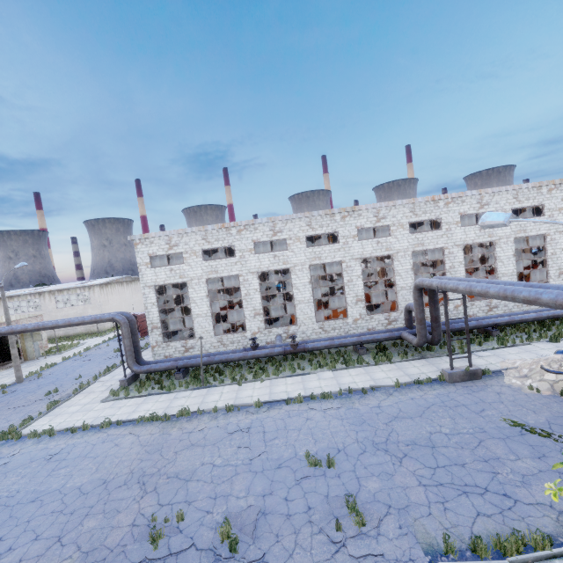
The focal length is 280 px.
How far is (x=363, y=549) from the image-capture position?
7.00 meters

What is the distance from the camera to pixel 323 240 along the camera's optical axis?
28.1 meters

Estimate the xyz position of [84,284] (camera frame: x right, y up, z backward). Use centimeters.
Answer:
(-3194, -50, -4553)

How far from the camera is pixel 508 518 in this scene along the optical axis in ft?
24.1

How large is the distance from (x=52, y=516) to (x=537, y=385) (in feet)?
66.4

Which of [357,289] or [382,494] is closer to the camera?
[382,494]

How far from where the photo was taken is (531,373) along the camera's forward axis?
13961mm

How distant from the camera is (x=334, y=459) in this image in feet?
32.9

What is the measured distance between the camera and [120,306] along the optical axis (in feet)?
167

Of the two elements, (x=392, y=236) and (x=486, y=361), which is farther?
(x=392, y=236)

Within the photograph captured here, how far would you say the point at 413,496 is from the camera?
8.34 m

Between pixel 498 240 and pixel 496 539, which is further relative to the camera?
pixel 498 240

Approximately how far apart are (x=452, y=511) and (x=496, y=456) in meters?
3.09

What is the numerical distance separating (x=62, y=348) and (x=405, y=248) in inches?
1664

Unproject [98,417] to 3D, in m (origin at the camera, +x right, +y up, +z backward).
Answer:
(-10.53, -7.80, -16.16)

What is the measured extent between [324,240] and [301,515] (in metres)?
22.4

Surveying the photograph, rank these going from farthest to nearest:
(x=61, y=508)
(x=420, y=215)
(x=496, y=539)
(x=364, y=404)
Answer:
(x=420, y=215) > (x=364, y=404) > (x=61, y=508) > (x=496, y=539)

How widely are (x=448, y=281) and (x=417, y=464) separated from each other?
338 inches

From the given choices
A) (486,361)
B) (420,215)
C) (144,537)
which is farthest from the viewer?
(420,215)

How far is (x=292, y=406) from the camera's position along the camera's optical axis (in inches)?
569

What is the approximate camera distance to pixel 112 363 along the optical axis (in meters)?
26.9

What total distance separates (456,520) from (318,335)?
17462mm

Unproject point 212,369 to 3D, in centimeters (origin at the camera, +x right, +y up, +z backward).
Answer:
(-524, -664, -2134)
